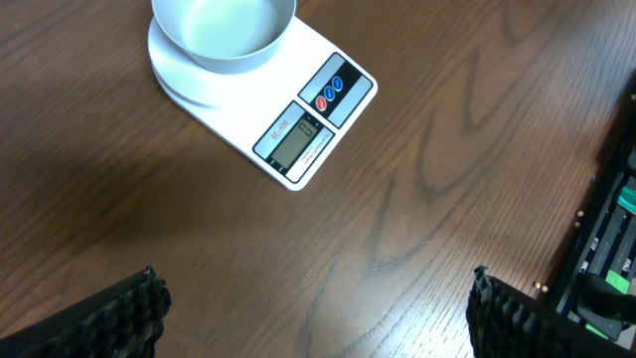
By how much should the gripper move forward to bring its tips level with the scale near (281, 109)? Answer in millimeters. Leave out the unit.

248

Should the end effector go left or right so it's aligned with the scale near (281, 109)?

left

